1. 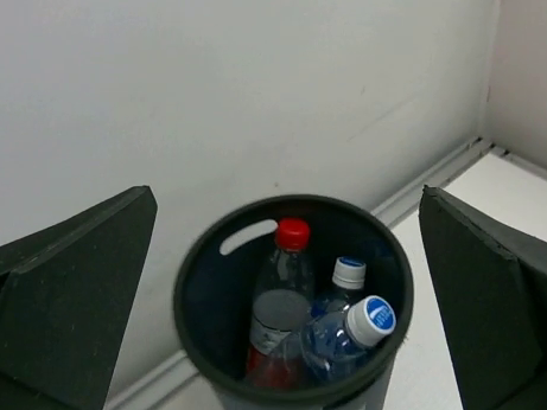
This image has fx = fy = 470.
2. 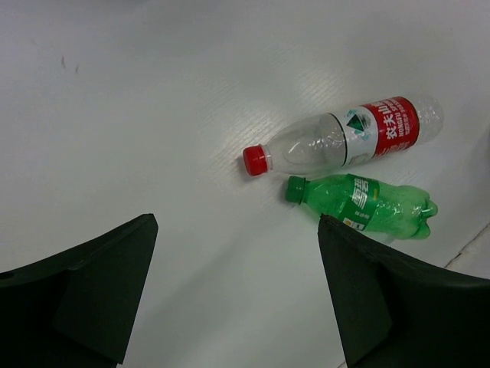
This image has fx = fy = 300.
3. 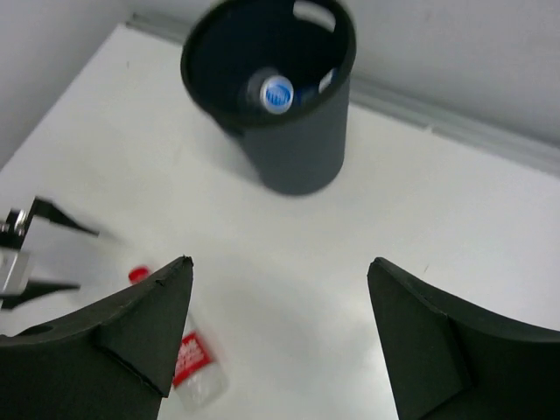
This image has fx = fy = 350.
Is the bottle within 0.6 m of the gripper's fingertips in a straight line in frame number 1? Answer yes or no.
yes

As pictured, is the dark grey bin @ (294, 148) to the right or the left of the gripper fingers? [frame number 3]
right

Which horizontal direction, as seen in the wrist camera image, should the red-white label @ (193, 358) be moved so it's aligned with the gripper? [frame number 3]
right

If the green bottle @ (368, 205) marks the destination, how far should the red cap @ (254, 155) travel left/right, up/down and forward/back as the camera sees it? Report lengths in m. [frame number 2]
0.119 m right, then 0.052 m down, then 0.002 m back

